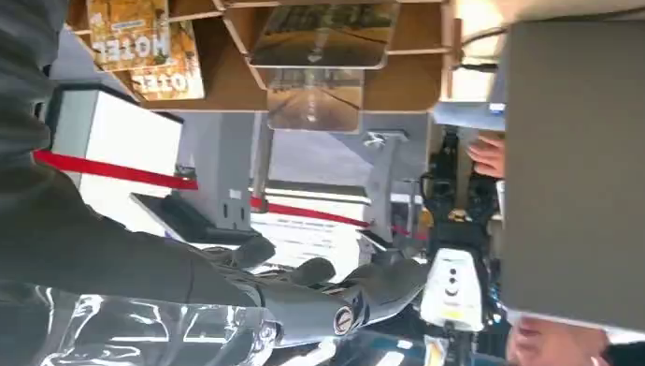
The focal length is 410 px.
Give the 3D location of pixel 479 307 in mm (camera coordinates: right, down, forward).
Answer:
(710, 563, 1841)

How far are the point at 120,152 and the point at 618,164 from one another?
349.4cm

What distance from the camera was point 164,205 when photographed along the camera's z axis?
1299 mm

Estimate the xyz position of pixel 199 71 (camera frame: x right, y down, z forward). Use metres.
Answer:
(-0.072, -0.065, 0.235)

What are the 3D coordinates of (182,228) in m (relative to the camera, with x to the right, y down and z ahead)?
(-0.419, 0.137, 1.214)

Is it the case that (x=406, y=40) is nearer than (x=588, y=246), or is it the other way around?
(x=406, y=40)

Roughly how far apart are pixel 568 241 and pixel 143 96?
285mm

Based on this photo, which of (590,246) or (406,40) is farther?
(590,246)

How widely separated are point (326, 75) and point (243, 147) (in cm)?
127.8

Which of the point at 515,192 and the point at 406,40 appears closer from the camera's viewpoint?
the point at 406,40

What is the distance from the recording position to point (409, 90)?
206 mm

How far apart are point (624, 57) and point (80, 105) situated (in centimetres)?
354.8

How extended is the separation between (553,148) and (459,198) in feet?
5.906

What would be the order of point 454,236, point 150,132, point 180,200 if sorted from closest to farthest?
1. point 180,200
2. point 454,236
3. point 150,132

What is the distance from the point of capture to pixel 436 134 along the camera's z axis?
2.230 m

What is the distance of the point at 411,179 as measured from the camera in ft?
11.902

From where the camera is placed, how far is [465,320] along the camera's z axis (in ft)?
6.131

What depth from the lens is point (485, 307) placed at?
1.877 metres

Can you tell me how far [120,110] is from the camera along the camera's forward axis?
126.52 inches

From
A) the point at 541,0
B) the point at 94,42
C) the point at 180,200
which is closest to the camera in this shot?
the point at 94,42

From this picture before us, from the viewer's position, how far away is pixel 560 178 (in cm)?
27.4

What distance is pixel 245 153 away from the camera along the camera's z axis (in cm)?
146.5

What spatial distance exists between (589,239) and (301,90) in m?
0.200
